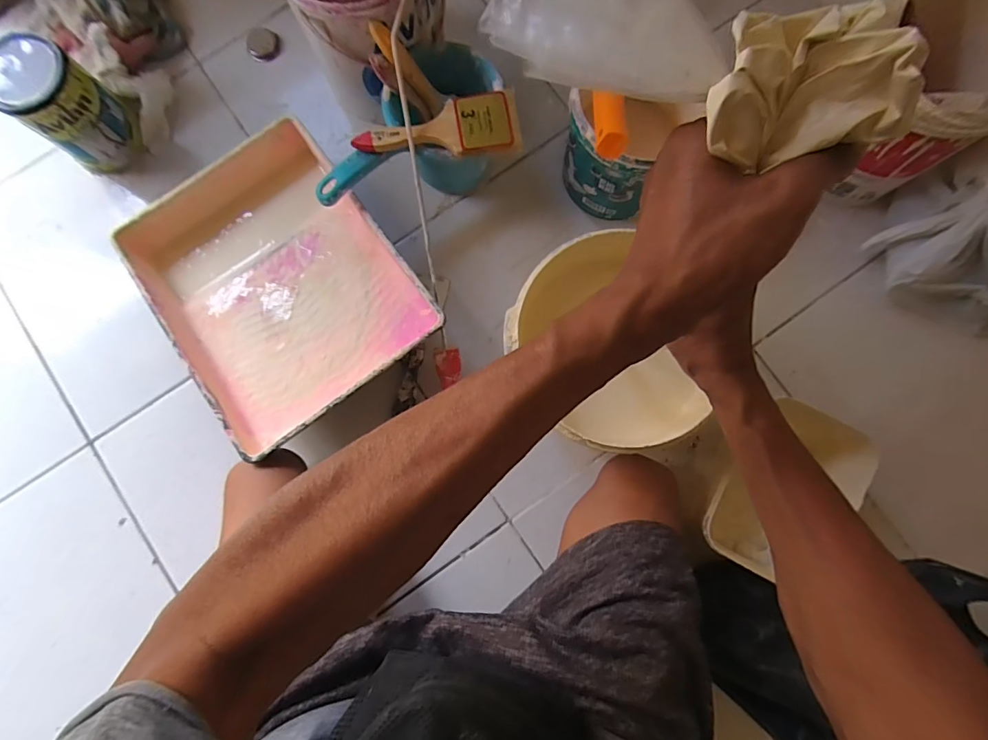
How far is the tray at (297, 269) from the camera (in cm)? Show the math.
Edges: (195, 175), (350, 395)
Actual size across the line of sight ≈ 34.3 cm
Apparent size = √((350 − 195)² + (395 − 175)²) = 269 px
Focal length ≈ 450 px
Distance = focal length × actual size / apparent size = 450 × 34.3 / 269 = 57.4 cm
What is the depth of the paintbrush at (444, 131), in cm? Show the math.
Edges: (351, 142), (516, 118)
Actual size across the line of sight ≈ 19.3 cm
Apparent size = √((516 − 351)² + (142 − 118)²) = 167 px
Distance = focal length × actual size / apparent size = 450 × 19.3 / 167 = 52.0 cm
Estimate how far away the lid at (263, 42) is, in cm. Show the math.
Edges: (245, 43), (281, 43)
Actual size across the line of sight ≈ 5.4 cm
Apparent size = 281 − 245 = 36 px
Distance = focal length × actual size / apparent size = 450 × 5.4 / 36 = 67.5 cm
